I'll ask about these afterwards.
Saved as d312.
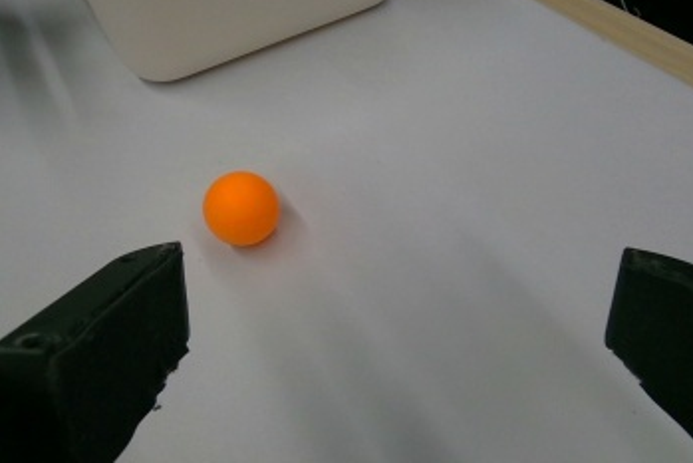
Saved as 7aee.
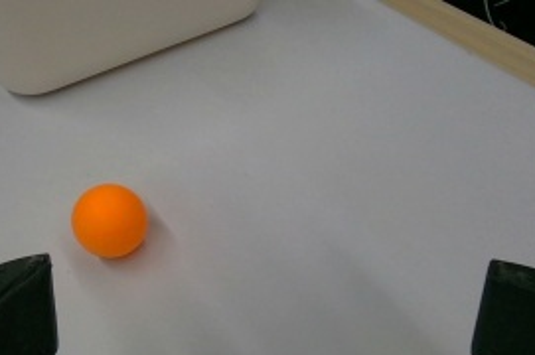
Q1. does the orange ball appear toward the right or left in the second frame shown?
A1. left

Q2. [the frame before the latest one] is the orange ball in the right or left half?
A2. left

